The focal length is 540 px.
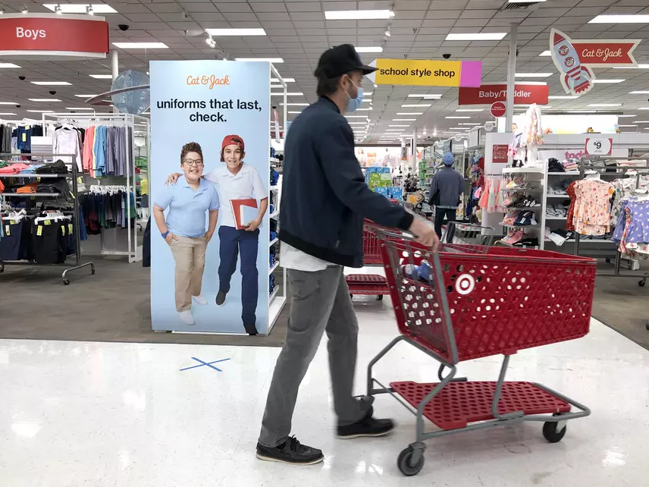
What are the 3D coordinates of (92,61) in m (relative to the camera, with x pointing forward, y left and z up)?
(13.25, 5.78, 4.54)

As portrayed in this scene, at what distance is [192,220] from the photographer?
425 cm

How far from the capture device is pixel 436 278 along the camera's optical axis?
2.28 metres

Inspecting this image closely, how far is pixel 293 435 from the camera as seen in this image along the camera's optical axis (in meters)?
2.69

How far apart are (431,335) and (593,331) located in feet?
10.0

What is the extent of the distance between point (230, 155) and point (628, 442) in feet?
10.5

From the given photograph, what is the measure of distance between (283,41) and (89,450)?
10.9 meters

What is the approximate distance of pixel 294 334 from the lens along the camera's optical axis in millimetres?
2338

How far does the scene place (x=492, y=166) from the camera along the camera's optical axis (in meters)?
9.99

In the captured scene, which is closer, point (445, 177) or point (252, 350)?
point (252, 350)

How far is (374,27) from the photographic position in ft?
35.7

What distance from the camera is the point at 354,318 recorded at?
103 inches

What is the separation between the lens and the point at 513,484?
231 cm

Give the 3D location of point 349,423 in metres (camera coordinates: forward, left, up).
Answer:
(2.69, -0.13, -0.90)

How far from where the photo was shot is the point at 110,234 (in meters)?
9.42

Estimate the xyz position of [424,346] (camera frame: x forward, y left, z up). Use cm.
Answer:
(258, -48, -49)

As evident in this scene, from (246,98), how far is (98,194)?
536 cm

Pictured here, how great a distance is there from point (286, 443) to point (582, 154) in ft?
28.2

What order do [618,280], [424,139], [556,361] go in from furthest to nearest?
[424,139] → [618,280] → [556,361]

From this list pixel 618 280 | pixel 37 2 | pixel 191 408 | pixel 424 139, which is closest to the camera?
pixel 191 408

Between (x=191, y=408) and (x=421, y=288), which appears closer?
(x=421, y=288)

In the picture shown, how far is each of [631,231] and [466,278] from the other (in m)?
5.35

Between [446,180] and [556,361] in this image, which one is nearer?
[556,361]
